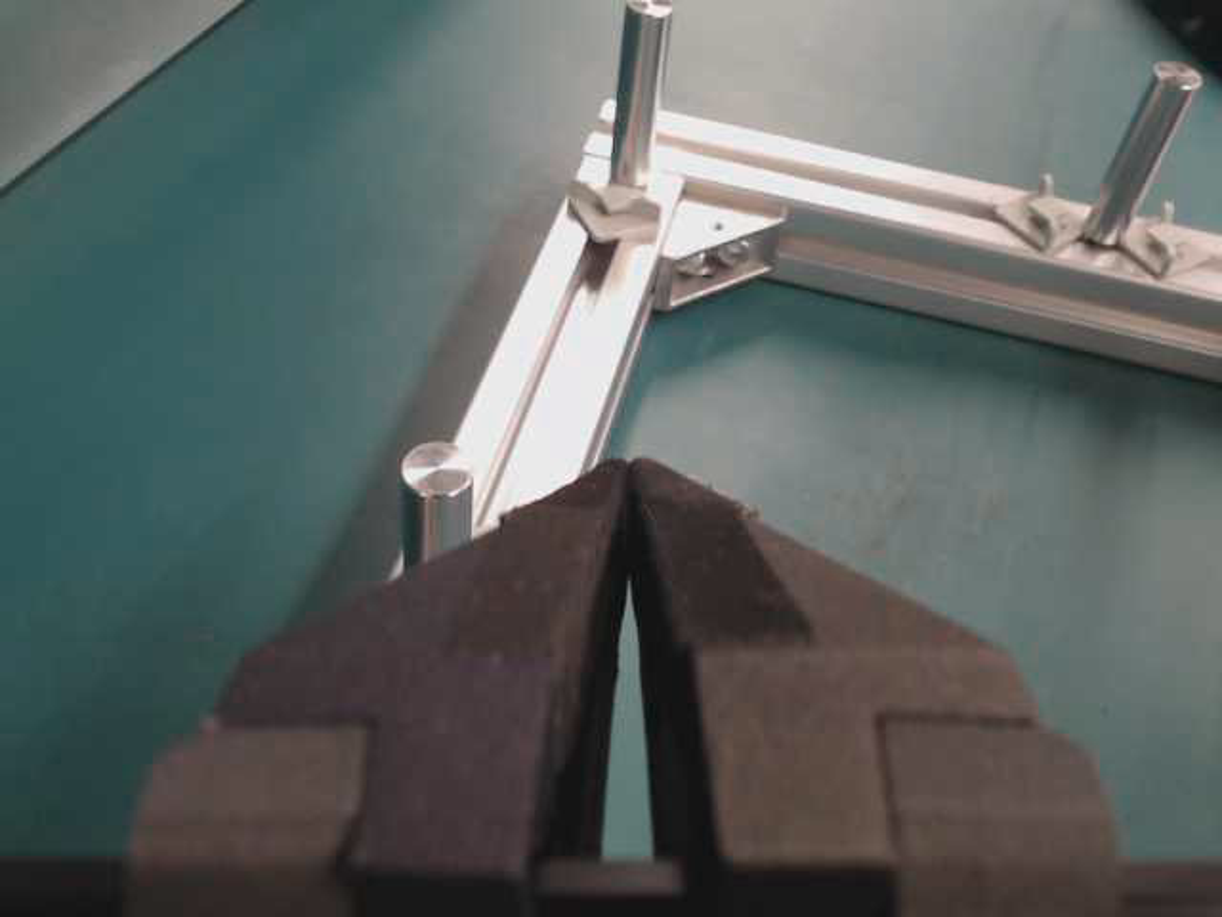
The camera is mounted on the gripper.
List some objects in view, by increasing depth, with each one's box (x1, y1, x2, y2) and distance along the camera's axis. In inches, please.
silver metal cylinder: [401, 441, 474, 567], 7.4 in
silver metal cylinder: [1083, 61, 1203, 246], 12.2 in
silver metal cylinder: [611, 0, 672, 187], 12.2 in
metal clamp piece: [567, 180, 661, 245], 12.9 in
metal clamp piece: [1121, 201, 1212, 279], 13.3 in
metal corner bracket: [454, 0, 1222, 535], 13.3 in
metal clamp piece: [995, 174, 1083, 254], 13.3 in

